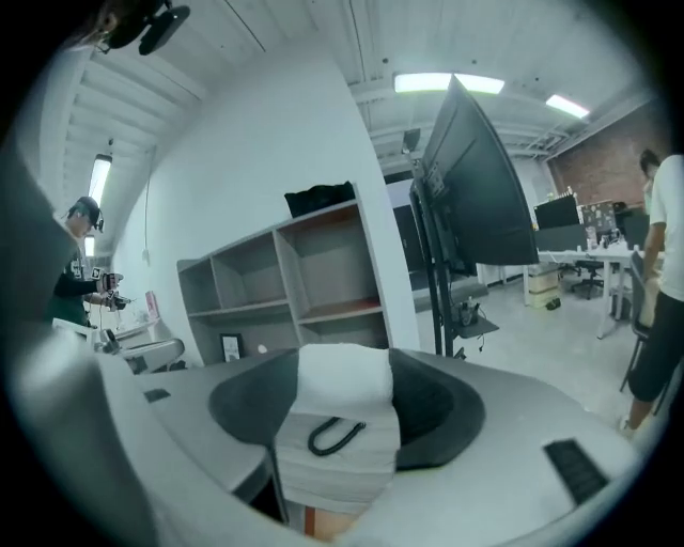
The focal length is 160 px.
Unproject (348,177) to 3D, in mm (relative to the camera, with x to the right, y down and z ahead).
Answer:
(26, -312, 518)

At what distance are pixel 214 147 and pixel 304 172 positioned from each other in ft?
2.232

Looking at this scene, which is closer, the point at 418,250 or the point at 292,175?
the point at 292,175

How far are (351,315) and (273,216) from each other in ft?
1.542

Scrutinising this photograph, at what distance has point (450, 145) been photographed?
523 mm

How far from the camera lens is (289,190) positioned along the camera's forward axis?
0.565m

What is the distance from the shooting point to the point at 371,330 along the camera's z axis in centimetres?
53.7

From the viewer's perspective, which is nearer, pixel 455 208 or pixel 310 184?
pixel 310 184

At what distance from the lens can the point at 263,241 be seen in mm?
530

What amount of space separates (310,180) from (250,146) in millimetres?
401

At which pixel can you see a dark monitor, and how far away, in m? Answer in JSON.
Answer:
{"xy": [481, 193], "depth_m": 0.463}

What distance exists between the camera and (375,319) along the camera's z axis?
53.2cm

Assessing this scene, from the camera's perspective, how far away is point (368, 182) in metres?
0.506

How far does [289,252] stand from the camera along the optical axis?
49.7 cm

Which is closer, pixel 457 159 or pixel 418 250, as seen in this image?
pixel 457 159

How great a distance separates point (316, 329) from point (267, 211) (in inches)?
19.48

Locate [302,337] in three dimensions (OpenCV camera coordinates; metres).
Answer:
(-0.117, 0.212, 0.459)

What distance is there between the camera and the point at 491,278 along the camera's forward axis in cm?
269.6
